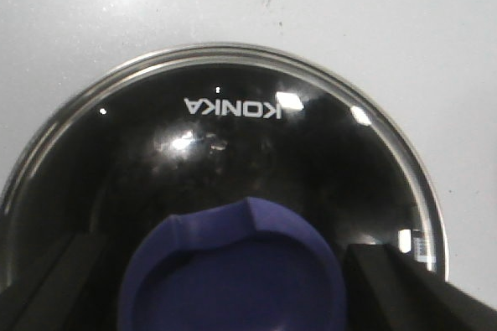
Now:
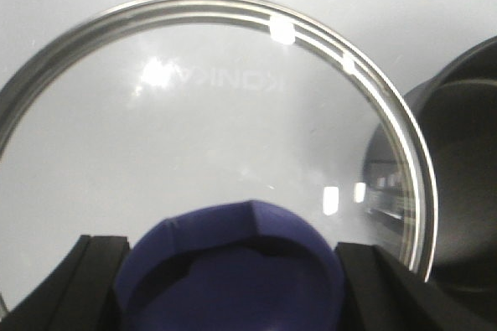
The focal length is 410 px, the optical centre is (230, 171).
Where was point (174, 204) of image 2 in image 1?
out of view
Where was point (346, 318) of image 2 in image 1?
on the gripper
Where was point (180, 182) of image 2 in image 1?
out of view
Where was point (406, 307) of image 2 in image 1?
on the gripper
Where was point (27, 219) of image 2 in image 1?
out of view
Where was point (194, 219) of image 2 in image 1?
on the gripper
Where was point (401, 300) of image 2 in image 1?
on the gripper
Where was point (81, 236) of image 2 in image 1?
on the gripper
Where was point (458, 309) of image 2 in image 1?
on the gripper
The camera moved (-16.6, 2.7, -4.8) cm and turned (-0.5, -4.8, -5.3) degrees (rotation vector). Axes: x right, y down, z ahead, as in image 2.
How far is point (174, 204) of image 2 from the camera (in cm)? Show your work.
Match in image 1: out of view, so can't triangulate
Depth by eye ≈ 30.3 cm
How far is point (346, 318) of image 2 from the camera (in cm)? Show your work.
Match in image 1: it moves with the camera, so can't triangulate
Depth by eye ≈ 9.2 cm
